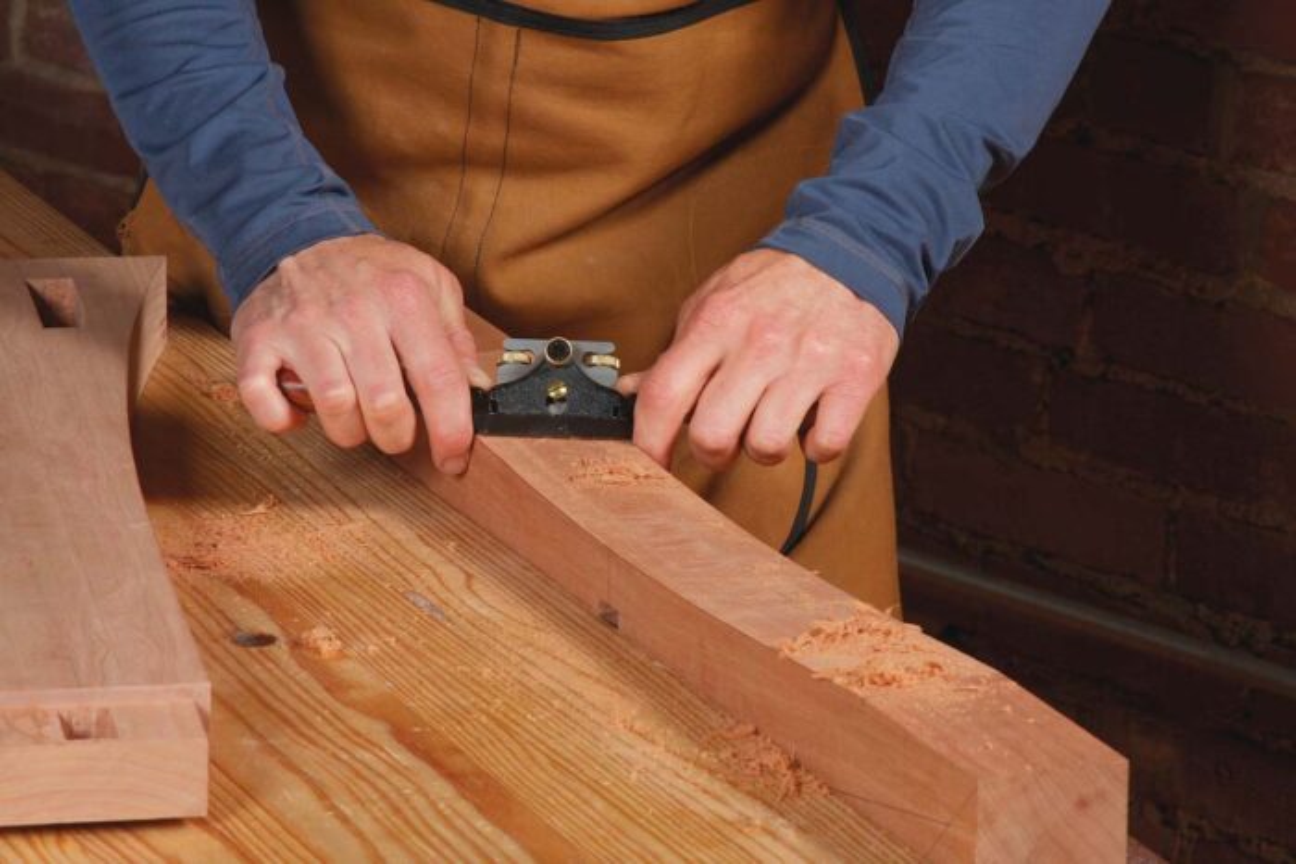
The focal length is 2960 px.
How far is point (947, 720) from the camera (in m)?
1.36
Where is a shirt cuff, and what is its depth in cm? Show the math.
Position in the image: (286, 245)
Opposite edges: (221, 280), (358, 208)
Size in the image = sqrt((358 - 221)**2 + (280 - 208)**2) = 155 px
Physical size ~ 9.0 cm
Depth = focal length * physical size / size in the image = 2960 * 9.0 / 155 = 171.9 cm
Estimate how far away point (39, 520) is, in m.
1.49
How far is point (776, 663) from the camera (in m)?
1.41
